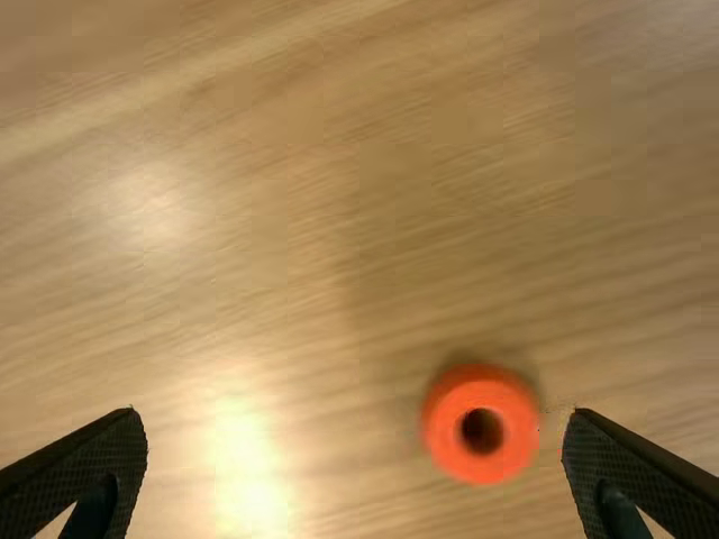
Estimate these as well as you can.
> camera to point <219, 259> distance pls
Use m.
0.185 m
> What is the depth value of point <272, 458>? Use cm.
18.4 cm
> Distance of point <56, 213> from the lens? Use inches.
7.6 in
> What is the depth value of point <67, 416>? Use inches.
7.6 in
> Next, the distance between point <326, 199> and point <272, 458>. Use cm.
11.2 cm
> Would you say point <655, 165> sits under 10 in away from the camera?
Yes
